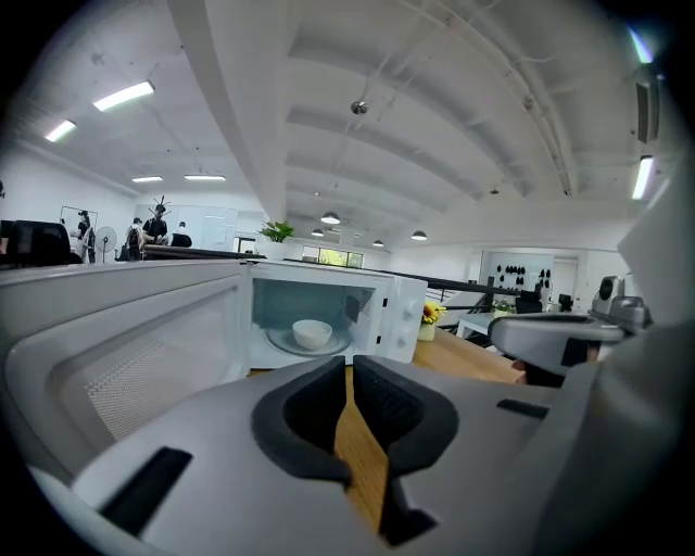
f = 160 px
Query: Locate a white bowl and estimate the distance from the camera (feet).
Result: <312, 331>, 1.3 feet
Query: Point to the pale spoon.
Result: I don't see any pale spoon in this image.
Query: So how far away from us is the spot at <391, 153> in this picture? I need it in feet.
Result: Estimated at 9.8 feet.
